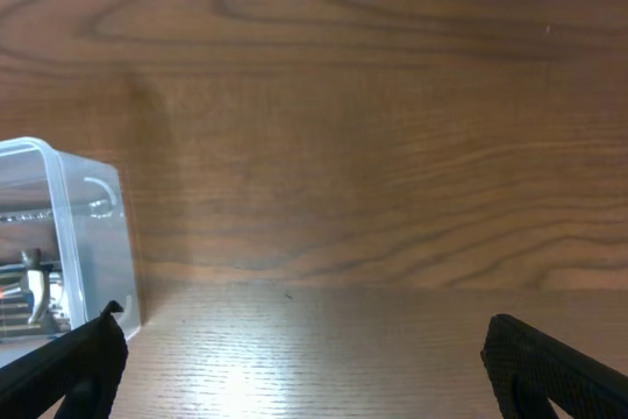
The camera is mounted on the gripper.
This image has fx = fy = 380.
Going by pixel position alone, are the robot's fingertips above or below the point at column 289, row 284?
below

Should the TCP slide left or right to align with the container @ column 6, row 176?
left

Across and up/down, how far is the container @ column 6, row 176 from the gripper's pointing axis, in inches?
11.7 left, 2.2 down

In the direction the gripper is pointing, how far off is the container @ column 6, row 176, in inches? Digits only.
11.0

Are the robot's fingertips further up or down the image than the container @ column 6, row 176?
down

